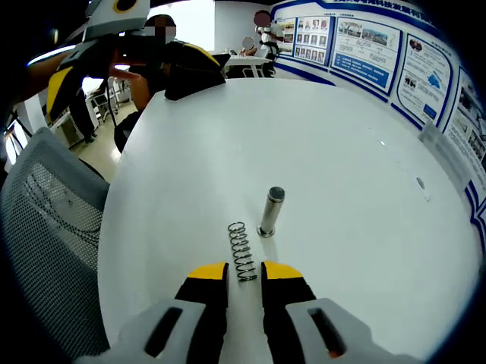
Question: Estimate the real-world distance between the spot at [214, 127] and the white worktop seen at [341, 151]. Reply in plain English.
Answer: The estimated distance from the white worktop seen at [341, 151] to the spot at [214, 127] is 8.9 inches.

Question: Estimate the real-world distance between the spot at [236, 280] and the spring seen at [241, 251]. Reply in plain English.
Answer: The estimated distance from the spring seen at [241, 251] to the spot at [236, 280] is 1.1 inches.

Question: Estimate the real-world distance between the spot at [215, 135] and the spot at [348, 207]. Reply in plain English.
Answer: The estimated distance from the spot at [348, 207] to the spot at [215, 135] is 8.7 inches.

Question: Estimate the real-world distance between the spot at [326, 87] and the spot at [290, 158]. Reply in plain English.
Answer: The estimated distance from the spot at [290, 158] to the spot at [326, 87] is 26.8 inches.

Question: depth check: the white worktop seen at [341, 151] beyond the spring seen at [241, 251]? Reply YES or NO.
Answer: YES.

